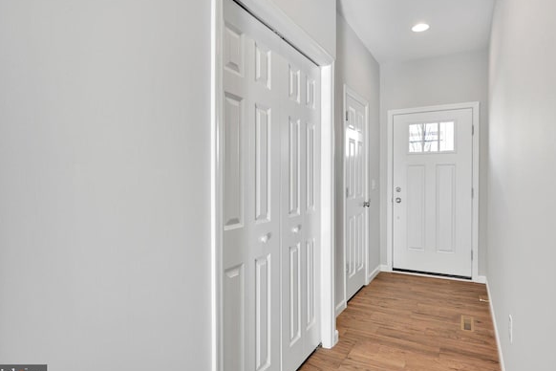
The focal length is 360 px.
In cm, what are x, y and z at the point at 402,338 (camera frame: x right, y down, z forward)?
(93, 113, 267)

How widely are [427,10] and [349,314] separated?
272 cm

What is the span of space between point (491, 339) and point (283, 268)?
1760 mm

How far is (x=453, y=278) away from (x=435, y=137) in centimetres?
166

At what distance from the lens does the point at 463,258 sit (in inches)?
163

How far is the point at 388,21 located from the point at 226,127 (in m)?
2.49

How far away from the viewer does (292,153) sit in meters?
2.11

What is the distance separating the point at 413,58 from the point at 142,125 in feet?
13.2

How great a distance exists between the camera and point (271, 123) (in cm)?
188

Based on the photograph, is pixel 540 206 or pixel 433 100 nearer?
pixel 540 206

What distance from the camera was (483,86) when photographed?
3.95 m

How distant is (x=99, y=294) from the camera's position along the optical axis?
3.09ft

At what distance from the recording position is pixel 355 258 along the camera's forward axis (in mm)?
3630

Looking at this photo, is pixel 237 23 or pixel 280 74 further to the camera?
pixel 280 74

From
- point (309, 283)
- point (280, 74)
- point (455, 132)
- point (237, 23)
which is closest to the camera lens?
point (237, 23)

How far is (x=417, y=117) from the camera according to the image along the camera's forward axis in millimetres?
4297

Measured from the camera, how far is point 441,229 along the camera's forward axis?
4221 mm

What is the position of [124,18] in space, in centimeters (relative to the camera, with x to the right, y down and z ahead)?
(-42, -45, 99)

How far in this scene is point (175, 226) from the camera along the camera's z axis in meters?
1.17

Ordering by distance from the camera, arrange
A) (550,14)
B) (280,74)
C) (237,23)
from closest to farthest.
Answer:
(550,14) → (237,23) → (280,74)

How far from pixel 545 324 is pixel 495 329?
6.49 feet

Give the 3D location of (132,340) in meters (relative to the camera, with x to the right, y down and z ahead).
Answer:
(-0.41, 0.44, 1.04)

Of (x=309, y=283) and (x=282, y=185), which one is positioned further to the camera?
(x=309, y=283)
